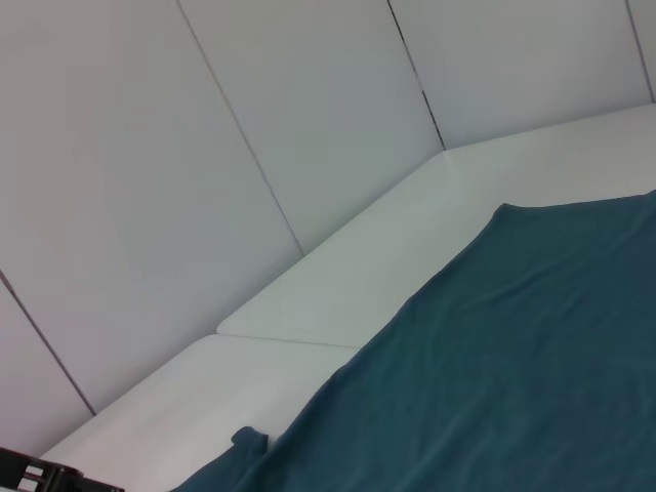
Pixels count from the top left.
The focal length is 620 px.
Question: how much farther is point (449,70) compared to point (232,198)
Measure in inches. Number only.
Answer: 6.6

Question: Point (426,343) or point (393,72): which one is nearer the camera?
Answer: point (426,343)

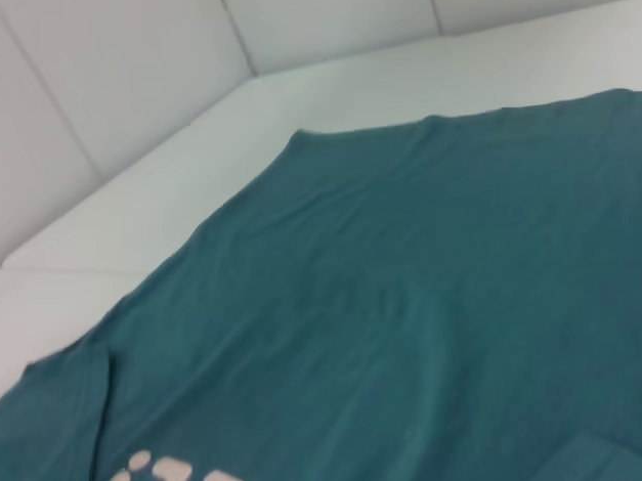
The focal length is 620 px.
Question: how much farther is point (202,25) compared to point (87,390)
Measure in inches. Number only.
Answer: 24.1

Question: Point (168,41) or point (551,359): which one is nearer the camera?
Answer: point (551,359)

